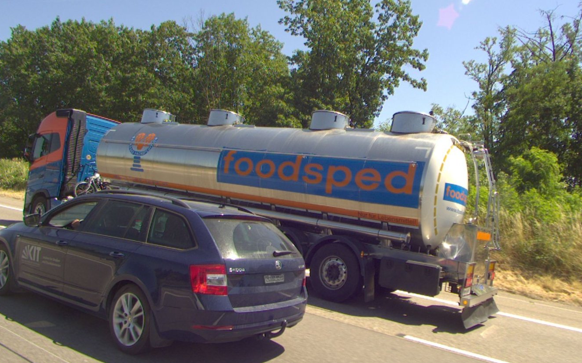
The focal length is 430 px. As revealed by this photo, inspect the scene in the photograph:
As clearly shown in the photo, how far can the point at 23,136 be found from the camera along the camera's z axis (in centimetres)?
6260

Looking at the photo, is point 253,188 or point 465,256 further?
point 253,188

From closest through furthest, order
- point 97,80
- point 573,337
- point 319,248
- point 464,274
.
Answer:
point 319,248 < point 464,274 < point 573,337 < point 97,80

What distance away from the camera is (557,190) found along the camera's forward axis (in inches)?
746

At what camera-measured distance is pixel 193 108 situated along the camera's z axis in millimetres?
43979

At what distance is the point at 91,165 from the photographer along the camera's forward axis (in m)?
13.4

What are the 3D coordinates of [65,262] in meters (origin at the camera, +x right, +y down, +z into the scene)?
(-2.38, 0.84, 4.79)

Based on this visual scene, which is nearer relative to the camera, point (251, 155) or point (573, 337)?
point (573, 337)

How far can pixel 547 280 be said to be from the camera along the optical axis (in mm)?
12178

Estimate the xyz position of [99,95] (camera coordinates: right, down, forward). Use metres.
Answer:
(-18.14, -7.77, 44.08)

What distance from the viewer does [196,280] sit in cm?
356

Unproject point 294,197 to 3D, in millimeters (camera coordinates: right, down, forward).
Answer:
(86, 319, 8771)

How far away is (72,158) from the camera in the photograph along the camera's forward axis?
13.4m

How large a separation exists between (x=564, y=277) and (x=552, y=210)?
292 centimetres

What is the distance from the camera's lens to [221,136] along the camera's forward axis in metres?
10.5

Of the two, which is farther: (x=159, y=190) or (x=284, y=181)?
(x=159, y=190)

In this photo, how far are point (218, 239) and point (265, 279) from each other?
70 centimetres

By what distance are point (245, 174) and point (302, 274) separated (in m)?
6.37

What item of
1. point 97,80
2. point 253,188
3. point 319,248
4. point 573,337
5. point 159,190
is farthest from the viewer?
point 97,80

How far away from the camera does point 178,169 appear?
10.8 meters

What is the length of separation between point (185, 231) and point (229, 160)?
5.88m

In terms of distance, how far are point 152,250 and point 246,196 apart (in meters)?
5.54

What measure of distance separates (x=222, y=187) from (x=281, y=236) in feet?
21.9
